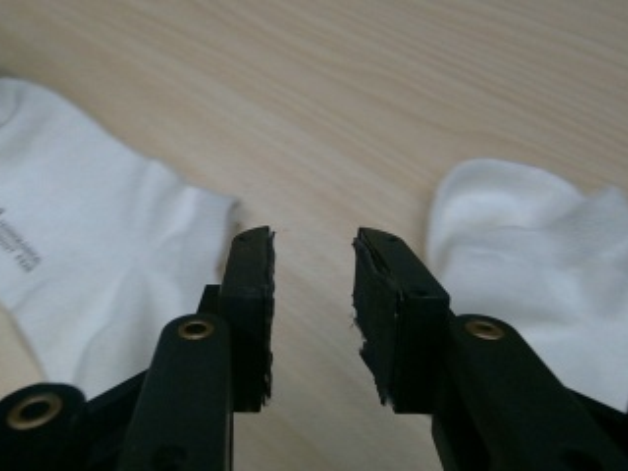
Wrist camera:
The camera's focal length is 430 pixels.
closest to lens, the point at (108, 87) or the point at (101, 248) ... the point at (101, 248)
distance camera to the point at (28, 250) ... 0.159 m
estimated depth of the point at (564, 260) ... 0.153 m
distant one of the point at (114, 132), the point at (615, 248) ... the point at (114, 132)
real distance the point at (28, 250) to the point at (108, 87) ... 0.095 m
